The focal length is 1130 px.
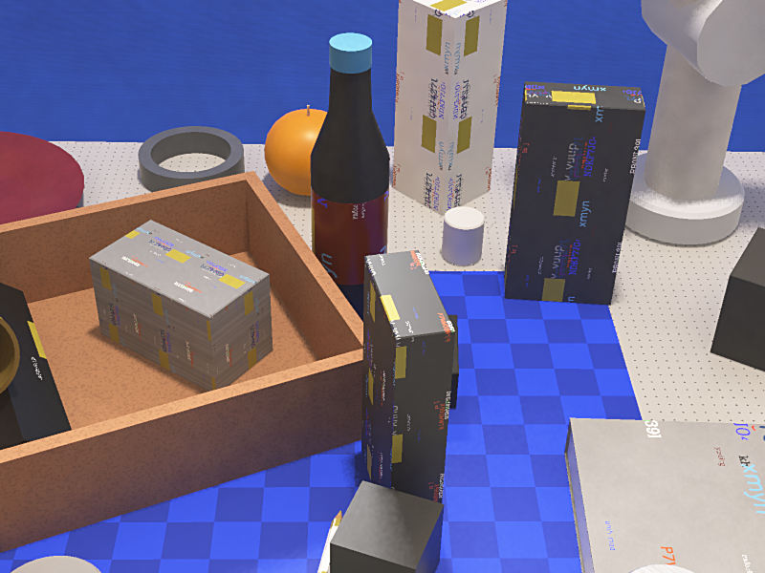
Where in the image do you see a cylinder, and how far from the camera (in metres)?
[463, 236], 0.961 metres

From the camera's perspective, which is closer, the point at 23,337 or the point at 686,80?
the point at 23,337

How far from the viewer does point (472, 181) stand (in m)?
1.053

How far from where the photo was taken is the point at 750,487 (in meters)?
0.732

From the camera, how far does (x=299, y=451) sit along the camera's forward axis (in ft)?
2.577

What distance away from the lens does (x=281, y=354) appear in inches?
34.46

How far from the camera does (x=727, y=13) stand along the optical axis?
0.884 m

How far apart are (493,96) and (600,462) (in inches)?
15.54

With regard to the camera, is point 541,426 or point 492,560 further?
point 541,426

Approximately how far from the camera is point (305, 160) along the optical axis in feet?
3.334

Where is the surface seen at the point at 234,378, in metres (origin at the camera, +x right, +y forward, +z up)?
(-0.110, 0.847, -0.069)

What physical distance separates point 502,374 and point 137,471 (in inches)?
11.38

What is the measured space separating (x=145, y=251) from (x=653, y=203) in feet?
1.464

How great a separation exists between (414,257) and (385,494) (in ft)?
0.480

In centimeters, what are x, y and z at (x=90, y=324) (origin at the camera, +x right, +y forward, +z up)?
(-23.2, 90.0, -3.0)

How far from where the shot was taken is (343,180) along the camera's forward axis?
83.1 centimetres

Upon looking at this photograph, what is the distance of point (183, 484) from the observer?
2.476 ft

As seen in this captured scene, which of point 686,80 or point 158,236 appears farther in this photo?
point 686,80
